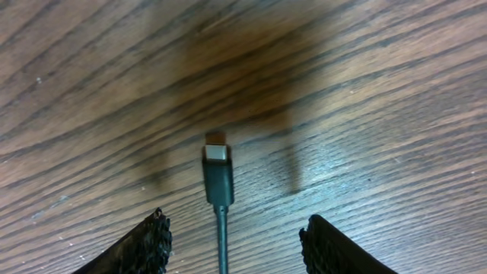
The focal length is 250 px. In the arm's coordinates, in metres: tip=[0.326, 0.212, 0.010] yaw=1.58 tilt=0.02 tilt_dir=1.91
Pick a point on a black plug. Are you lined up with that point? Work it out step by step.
Black plug: pixel (217, 160)
Spot straight below the gripper: (240, 199)
Gap right in the picture ≈ -0.009 m
Gap up in the picture ≈ 0.021 m
Picture right, in the arm's axes = (cos(yaw), sin(yaw)) = (cos(1.58), sin(1.58)) = (-0.009, 1.000)
Picture up, in the arm's axes = (-sin(yaw), cos(yaw)) = (-1.000, -0.009)
Move = gap right × picture right + gap up × picture up = -0.009 × (-0.009, 1.000) + 0.021 × (-1.000, -0.009) = (-0.021, -0.009) m
Target = tip + move = (0.326, 0.212) + (-0.021, -0.009) = (0.305, 0.203) m
Distance to move = √((-0.021)² + (-0.009)²) = 0.023 m
Lined up (within 0.02 m)? 0.023 ≥ 0.02, so no
